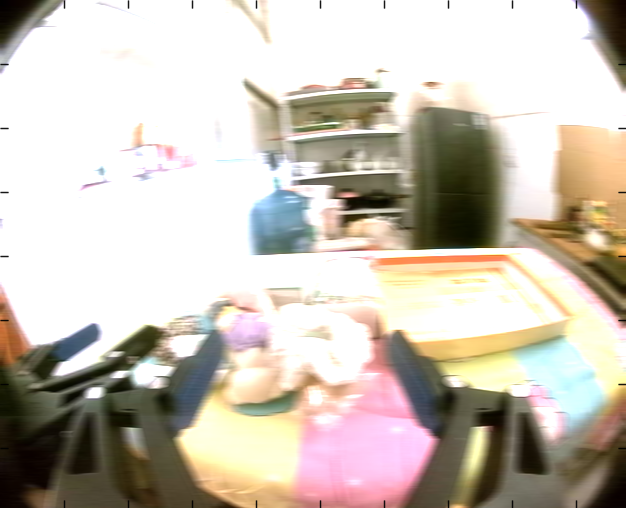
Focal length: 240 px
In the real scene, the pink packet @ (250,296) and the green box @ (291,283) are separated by 0.05 m, point to point.
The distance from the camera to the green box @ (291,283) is 0.30 m.
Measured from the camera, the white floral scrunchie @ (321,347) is 0.19 m away.
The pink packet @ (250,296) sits 0.29 m from the camera.
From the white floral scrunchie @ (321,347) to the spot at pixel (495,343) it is 0.20 m.
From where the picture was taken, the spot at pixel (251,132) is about 1.51 m away.
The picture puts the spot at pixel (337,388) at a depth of 0.18 m.
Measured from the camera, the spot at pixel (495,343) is 0.20 m away.
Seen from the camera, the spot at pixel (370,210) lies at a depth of 1.98 m.
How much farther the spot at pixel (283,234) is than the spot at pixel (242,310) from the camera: 0.82 m.
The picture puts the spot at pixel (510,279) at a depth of 0.34 m.
